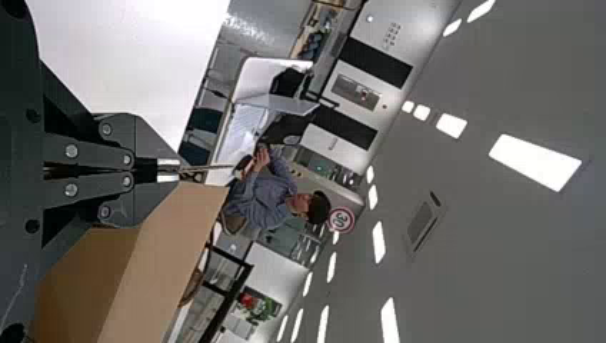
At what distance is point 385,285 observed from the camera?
4.509 m

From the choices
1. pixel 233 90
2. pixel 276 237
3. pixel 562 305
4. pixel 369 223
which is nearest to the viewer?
pixel 233 90

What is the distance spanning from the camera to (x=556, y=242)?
2054mm

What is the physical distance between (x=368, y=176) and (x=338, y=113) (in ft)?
7.849

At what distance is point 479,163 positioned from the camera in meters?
3.554

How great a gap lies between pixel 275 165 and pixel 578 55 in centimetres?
295.8

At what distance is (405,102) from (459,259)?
7728 millimetres

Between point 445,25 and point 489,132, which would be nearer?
point 489,132

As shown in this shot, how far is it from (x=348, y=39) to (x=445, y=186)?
7290 millimetres

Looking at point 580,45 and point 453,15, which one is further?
point 453,15

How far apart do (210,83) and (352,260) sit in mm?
6481

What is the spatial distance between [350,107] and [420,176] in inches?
220.87

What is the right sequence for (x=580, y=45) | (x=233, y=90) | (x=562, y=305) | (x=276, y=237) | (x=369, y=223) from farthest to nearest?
(x=276, y=237) > (x=369, y=223) > (x=580, y=45) > (x=562, y=305) > (x=233, y=90)

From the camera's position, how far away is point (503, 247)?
2511mm

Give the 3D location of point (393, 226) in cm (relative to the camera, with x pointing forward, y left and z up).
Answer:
(537.6, -157.1, -97.9)

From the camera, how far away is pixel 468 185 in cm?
357.6

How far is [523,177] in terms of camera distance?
2.672 metres

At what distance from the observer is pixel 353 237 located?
25.210ft

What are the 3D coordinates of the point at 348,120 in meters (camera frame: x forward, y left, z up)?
(10.540, -1.517, 1.691)

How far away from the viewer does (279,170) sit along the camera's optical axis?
2136 mm

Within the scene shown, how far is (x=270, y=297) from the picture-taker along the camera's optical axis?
10.730m

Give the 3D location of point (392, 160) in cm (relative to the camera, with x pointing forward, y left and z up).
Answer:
(779.1, -223.8, 24.2)
